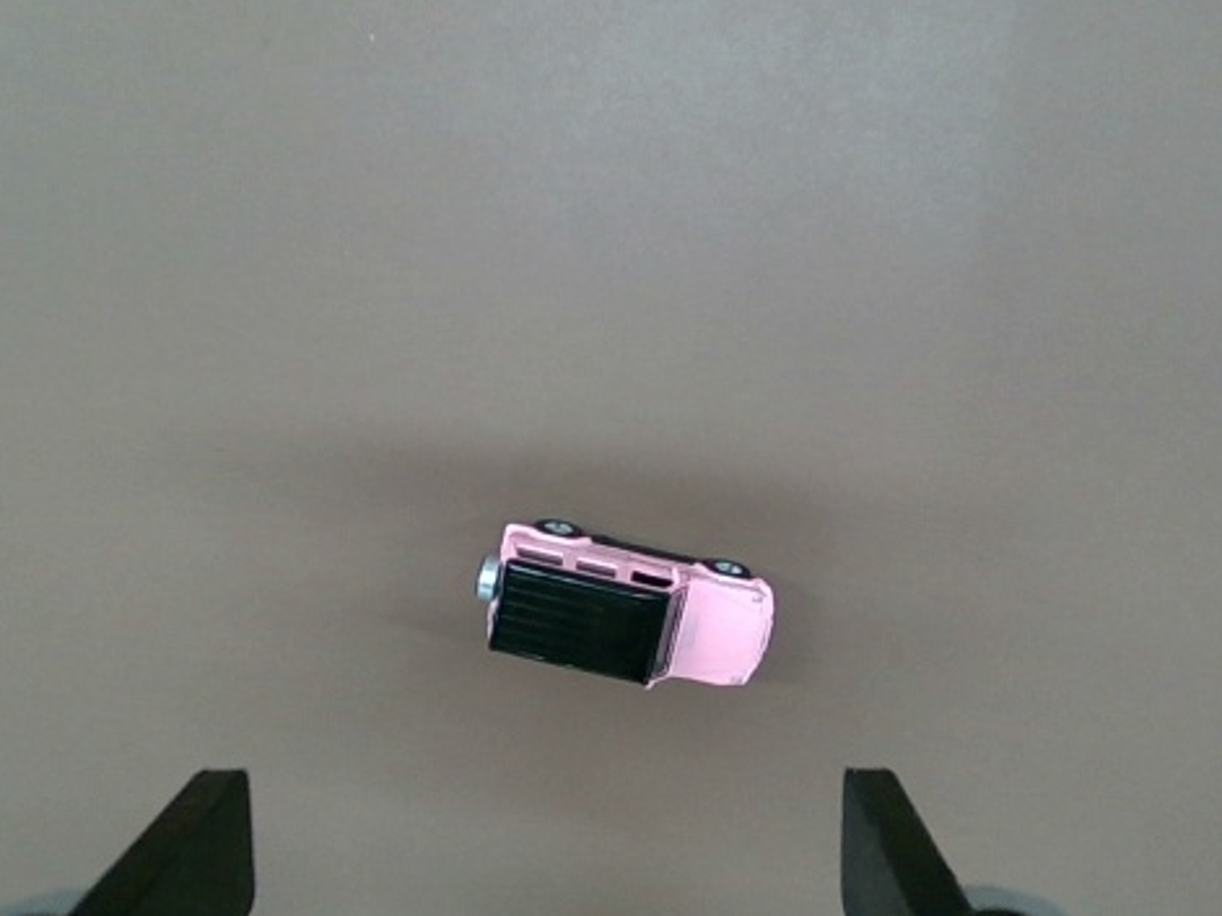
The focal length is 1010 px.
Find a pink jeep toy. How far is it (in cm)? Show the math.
Position in the image: (600, 605)
Opposite edges: (482, 574), (767, 642)
Apparent span = sqrt((767 - 482)^2 + (642 - 574)^2) = 293 px
Actual span: about 12.8 cm
Distance = focal length * actual span / apparent span = 1010 * 12.8 / 293 = 44.1 cm
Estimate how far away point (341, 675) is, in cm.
48.2
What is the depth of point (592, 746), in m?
0.48
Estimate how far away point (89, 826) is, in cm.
50.1
